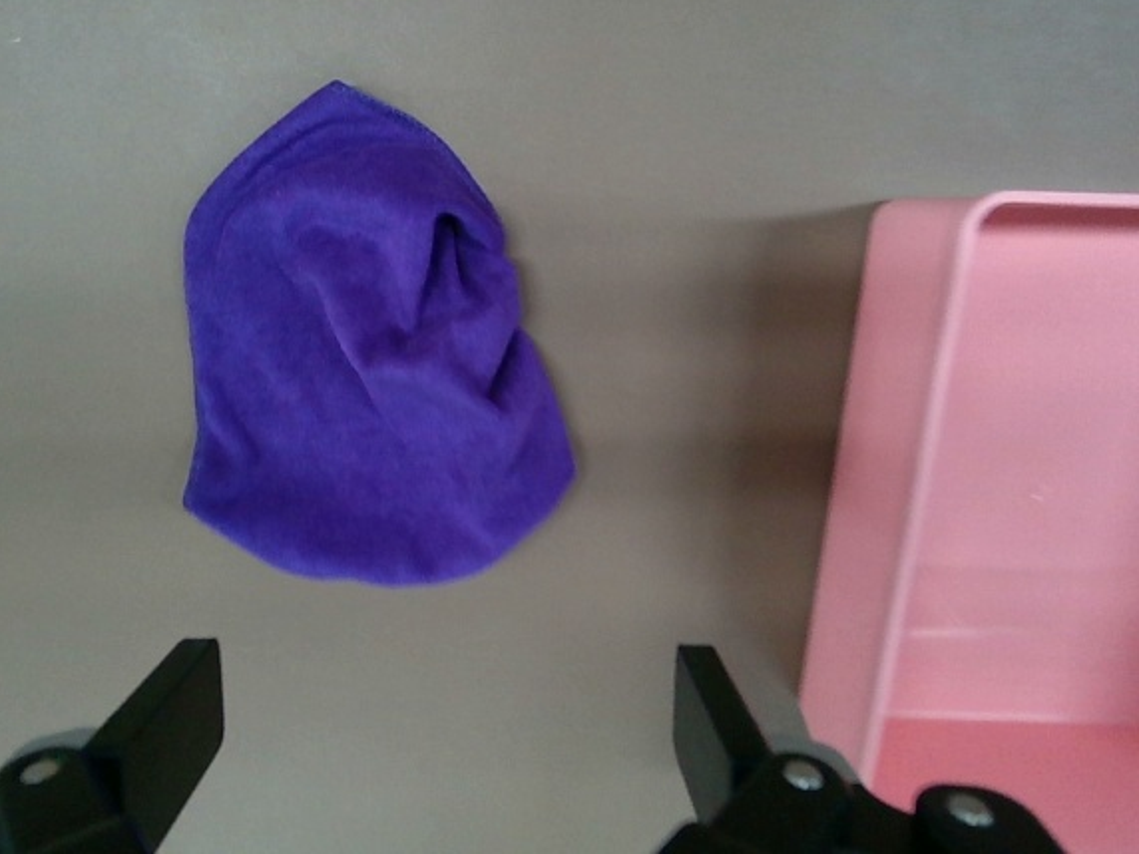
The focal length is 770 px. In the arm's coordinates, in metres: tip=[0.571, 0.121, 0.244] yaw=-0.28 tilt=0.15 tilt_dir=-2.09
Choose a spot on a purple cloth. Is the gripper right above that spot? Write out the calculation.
Purple cloth: pixel (385, 440)
Where the gripper would land: (495, 382)
Error right in the image ≈ -0.061 m
Error up in the image ≈ -0.040 m
Image right, in the arm's axes = (cos(yaw), sin(yaw)) = (cos(-0.28), sin(-0.28)) = (0.961, -0.276)
Image up, in the arm's axes = (-sin(yaw), cos(yaw)) = (0.276, 0.961)
Move = error right * image right + error up * image up = -0.061 * (0.961, -0.276) + (-0.040) * (0.276, 0.961) = (-0.070, -0.022) m
New position = tip + move = (0.571, 0.121) + (-0.070, -0.022) = (0.501, 0.099) m
Length of the move = sqrt((-0.070)^2 + (-0.022)^2) = 0.073 m
Lined up (within 0.02 m)? 0.073 >= 0.02, so no
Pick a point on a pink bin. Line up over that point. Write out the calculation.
Pink bin: pixel (972, 649)
Where the gripper would land: (495, 382)
Error right in the image ≈ 0.272 m
Error up in the image ≈ -0.169 m
Image right, in the arm's axes = (cos(yaw), sin(yaw)) = (cos(-0.28), sin(-0.28)) = (0.961, -0.276)
Image up, in the arm's axes = (-sin(yaw), cos(yaw)) = (0.276, 0.961)
Move = error right * image right + error up * image up = 0.272 * (0.961, -0.276) + (-0.169) * (0.276, 0.961) = (0.215, -0.237) m
New position = tip + move = (0.571, 0.121) + (0.215, -0.237) = (0.786, -0.116) m
Length of the move = sqrt(0.215^2 + (-0.237)^2) = 0.320 m
Lined up to begin with (within 0.02 m)? 0.320 >= 0.02, so no
